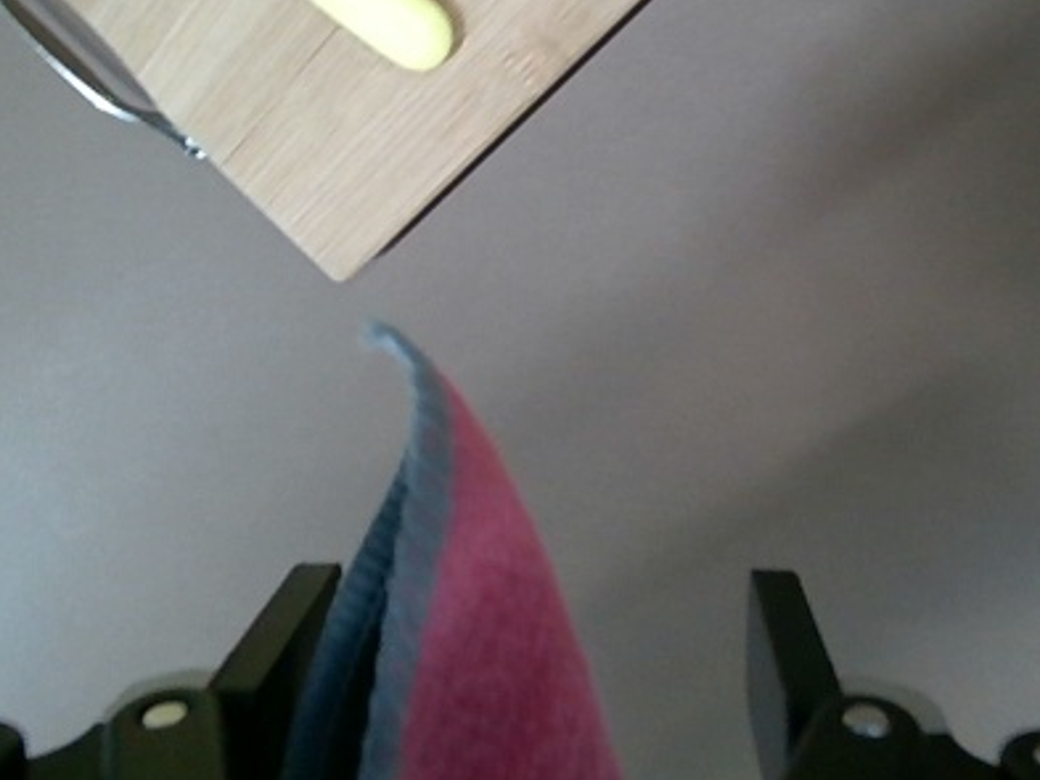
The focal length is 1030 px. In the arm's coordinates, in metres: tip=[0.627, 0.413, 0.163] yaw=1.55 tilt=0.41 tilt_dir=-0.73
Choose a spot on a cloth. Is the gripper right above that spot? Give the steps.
Cloth: at (448, 667)
Going straight down, the gripper lands at: (721, 230)
Offset right in the picture ≈ -0.004 m
Offset up in the picture ≈ 0.015 m, after correcting for the viewing angle (in raw pixels, the point is below the landing spot)
Picture right, in the arm's axes = (cos(yaw), sin(yaw)) = (cos(1.55), sin(1.55)) = (0.021, 1.000)
Picture up, in the arm's axes = (-sin(yaw), cos(yaw)) = (-1.000, 0.021)
Move = offset right * picture right + offset up * picture up = -0.004 * (0.021, 1.000) + 0.015 * (-1.000, 0.021) = (-0.015, -0.004) m
Target = tip + move = (0.627, 0.413) + (-0.015, -0.004) = (0.612, 0.409) m
Length of the move = sqrt((-0.015)^2 + (-0.004)^2) = 0.016 m
Lined up (within 0.02 m)? 0.016 < 0.02, so yes
